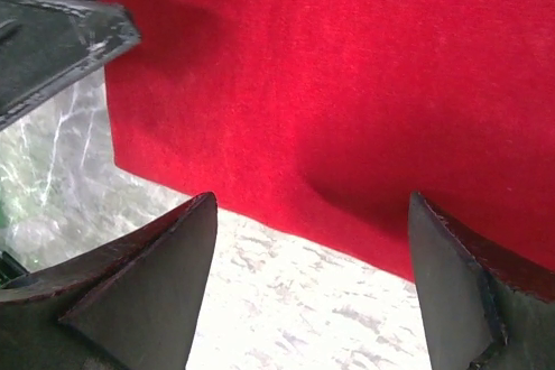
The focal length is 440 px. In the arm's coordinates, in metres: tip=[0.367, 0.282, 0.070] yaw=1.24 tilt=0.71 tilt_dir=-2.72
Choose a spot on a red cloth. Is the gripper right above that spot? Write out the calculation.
Red cloth: pixel (360, 44)
Spot straight below the gripper: (362, 162)
Error right in the image ≈ -0.002 m
Error up in the image ≈ 0.048 m
Image right, in the arm's axes = (cos(yaw), sin(yaw)) = (cos(1.24), sin(1.24)) = (0.325, 0.946)
Image up, in the arm's axes = (-sin(yaw), cos(yaw)) = (-0.946, 0.325)
Move = error right × image right + error up × image up = -0.002 × (0.325, 0.946) + 0.048 × (-0.946, 0.325) = (-0.046, 0.014) m
Goal = tip + move = (0.367, 0.282) + (-0.046, 0.014) = (0.321, 0.296) m
Distance to move = √((-0.046)² + 0.014²) = 0.048 m
Lined up (within 0.02 m)? 0.048 ≥ 0.02, so no
